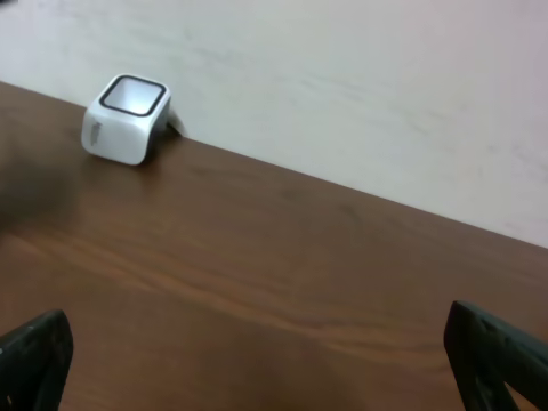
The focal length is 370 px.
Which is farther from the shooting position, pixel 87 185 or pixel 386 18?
pixel 386 18

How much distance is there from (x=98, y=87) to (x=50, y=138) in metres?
0.148

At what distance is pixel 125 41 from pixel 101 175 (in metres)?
0.241

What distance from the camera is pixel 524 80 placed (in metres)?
0.524

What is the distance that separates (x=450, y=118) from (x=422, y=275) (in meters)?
0.247

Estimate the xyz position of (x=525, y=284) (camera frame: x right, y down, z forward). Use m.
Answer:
(0.336, 0.106, 0.513)

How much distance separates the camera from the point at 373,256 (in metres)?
0.467

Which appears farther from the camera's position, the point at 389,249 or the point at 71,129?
the point at 71,129

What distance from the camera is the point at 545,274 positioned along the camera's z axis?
1.823 feet

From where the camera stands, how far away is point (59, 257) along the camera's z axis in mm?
319

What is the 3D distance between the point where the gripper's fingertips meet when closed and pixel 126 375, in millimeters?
199

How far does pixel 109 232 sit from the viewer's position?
365 mm

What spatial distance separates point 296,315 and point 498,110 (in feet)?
1.422

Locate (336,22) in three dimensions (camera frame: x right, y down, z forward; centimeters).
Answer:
(8.5, -25.3, 51.4)

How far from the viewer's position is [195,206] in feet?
1.478

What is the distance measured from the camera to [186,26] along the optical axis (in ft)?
1.760

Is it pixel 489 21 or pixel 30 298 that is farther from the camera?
pixel 489 21

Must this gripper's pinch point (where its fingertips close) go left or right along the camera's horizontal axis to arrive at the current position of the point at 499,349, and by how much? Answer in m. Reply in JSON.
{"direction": "right", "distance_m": 0.052}

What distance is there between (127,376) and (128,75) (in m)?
0.431

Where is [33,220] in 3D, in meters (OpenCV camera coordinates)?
(-0.236, 0.015, 0.348)

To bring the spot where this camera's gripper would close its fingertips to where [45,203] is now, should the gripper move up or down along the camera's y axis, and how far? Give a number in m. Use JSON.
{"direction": "up", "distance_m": 0.036}

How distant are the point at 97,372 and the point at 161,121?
1.185ft

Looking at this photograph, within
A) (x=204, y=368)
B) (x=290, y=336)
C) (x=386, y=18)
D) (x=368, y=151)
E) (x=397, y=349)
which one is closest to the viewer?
(x=204, y=368)

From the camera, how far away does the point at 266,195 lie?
523 millimetres

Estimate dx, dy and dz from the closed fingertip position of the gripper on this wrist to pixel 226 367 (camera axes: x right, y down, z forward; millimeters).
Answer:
(-30, 87, 182)

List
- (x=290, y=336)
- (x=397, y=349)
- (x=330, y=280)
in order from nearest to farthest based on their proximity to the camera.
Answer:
1. (x=290, y=336)
2. (x=397, y=349)
3. (x=330, y=280)

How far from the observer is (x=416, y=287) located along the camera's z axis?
1.430 feet
